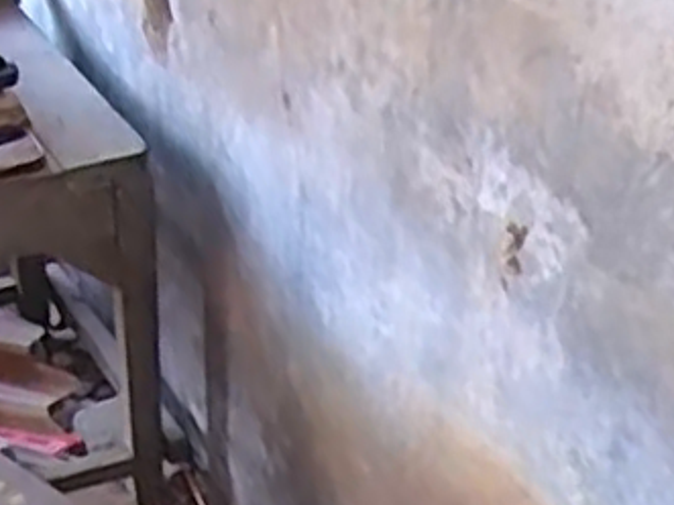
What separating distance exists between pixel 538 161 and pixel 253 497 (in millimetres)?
630

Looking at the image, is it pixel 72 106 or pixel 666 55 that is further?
pixel 72 106

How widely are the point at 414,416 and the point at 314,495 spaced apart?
251 millimetres

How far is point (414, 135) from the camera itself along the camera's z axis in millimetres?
829

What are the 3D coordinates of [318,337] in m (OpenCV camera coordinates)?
(-0.016, 0.071, 1.031)

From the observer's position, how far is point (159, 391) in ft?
4.285

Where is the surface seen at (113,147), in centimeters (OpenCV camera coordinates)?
(-21.0, -9.9, 115.6)

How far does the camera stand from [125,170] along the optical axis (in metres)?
1.102

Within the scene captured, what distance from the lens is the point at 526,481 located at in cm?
82.0

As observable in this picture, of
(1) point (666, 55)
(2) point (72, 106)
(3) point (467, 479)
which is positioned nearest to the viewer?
(1) point (666, 55)

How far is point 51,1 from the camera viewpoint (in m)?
1.468

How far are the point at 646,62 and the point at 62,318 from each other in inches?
42.55

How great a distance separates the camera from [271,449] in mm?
1186

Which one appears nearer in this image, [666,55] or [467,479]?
[666,55]

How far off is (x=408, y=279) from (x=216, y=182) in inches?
10.81

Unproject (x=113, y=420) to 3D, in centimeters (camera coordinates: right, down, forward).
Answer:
(-25.7, 19.3, 139.4)

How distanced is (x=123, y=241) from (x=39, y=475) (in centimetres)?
31.1

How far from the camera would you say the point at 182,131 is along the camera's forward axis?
44.73 inches

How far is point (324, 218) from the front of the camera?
95.7 centimetres

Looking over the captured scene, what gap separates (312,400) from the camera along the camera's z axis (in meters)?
1.065

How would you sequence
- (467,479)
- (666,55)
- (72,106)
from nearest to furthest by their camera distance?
(666,55) < (467,479) < (72,106)

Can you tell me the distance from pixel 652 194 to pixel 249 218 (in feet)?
1.607
